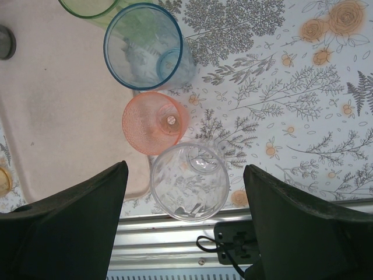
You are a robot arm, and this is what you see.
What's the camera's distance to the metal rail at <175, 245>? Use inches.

I'd estimate 15.8 inches.

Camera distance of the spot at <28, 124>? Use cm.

About 42.4 centimeters.

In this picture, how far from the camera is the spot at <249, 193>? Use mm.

Somewhere near 136 millimeters.

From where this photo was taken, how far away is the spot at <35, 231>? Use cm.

Close to 6.1 centimeters.

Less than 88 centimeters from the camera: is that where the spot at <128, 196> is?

Yes

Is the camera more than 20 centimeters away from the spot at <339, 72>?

Yes

